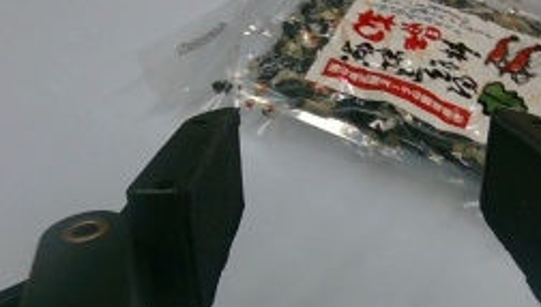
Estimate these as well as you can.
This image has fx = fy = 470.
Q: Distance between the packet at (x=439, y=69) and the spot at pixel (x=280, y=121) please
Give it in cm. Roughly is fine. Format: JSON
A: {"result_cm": 9}
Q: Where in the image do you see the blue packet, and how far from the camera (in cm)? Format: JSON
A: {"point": null, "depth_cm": null}
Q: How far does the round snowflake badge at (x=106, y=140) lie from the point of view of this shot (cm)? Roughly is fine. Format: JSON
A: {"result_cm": null}
